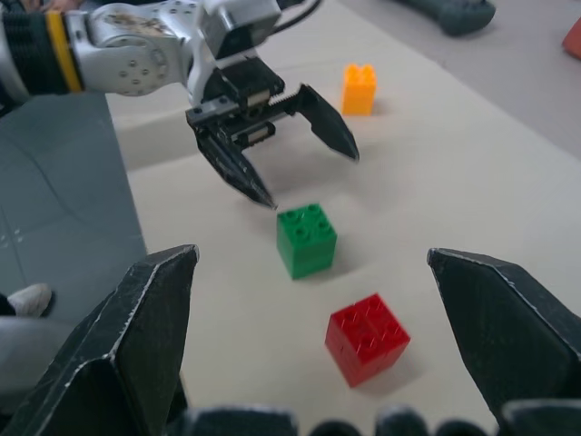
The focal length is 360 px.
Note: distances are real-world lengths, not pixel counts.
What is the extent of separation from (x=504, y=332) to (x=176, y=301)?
70 millimetres

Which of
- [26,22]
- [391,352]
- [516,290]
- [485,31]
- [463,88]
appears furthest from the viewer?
[485,31]

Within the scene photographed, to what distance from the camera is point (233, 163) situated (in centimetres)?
24.9

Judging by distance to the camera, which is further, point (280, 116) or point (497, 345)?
point (280, 116)

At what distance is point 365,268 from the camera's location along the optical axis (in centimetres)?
25.3

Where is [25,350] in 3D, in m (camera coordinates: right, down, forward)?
(-0.276, 0.139, 0.375)

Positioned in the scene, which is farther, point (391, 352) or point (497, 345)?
point (391, 352)

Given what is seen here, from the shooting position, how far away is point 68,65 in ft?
0.847

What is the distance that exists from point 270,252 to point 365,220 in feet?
0.259

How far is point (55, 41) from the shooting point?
0.816 feet

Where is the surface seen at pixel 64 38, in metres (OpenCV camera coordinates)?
(-0.157, -0.128, 0.251)

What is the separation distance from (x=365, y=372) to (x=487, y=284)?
5.18 inches

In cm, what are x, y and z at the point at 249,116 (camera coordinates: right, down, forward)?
(-2.9, -7.8, 27.4)

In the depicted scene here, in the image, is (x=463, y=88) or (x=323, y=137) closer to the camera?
(x=323, y=137)

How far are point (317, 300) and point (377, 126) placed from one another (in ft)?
0.677

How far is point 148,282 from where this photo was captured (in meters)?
0.071

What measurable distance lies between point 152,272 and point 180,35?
24.5 centimetres

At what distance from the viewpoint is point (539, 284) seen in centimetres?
7.1

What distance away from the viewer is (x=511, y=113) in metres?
0.384

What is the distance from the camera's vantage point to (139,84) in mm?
281

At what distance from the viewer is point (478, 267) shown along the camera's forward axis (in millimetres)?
81

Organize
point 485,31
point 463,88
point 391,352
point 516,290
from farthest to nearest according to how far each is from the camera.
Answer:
point 485,31 → point 463,88 → point 391,352 → point 516,290

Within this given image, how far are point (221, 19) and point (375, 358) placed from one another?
214 millimetres
